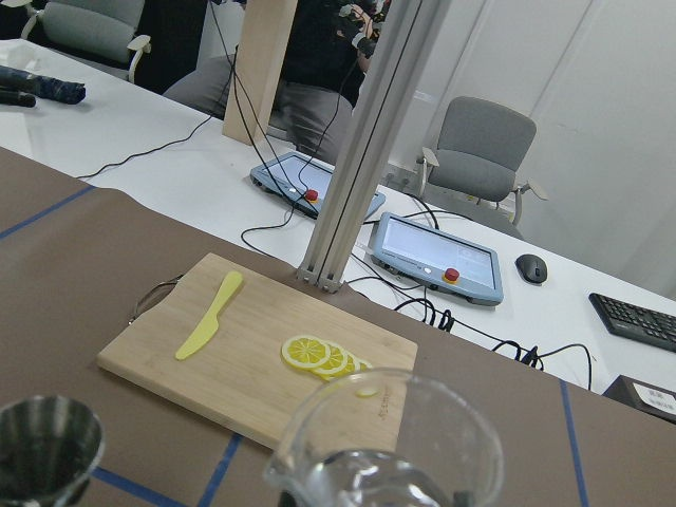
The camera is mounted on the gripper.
1. What distance is the spot at pixel (220, 223) from the camera at? No need to be exact. Write numbers in words.
One hundred centimetres
2. What's the camera depth reading for the spot at pixel (301, 277)? No need to be exact. Write numbers in words.
Seventy-three centimetres
3. I'd like to know the distance between the spot at pixel (605, 61) and the spot at pixel (220, 223). No need to be exact. Write numbers in words.
Two hundred three centimetres
4. Could you estimate how far the spot at pixel (500, 275) is from the camera? No need to be exact. Write numbers in words.
One hundred eleven centimetres
5. At what distance from the camera does the spot at pixel (574, 145) appear? No need to be exact. Write numbers in words.
Two hundred thirty-nine centimetres
6. How far is the spot at pixel (476, 196) beyond the spot at pixel (30, 362) as seen from the camera? No need to be exact. Write numbers in words.
One hundred eighty-six centimetres
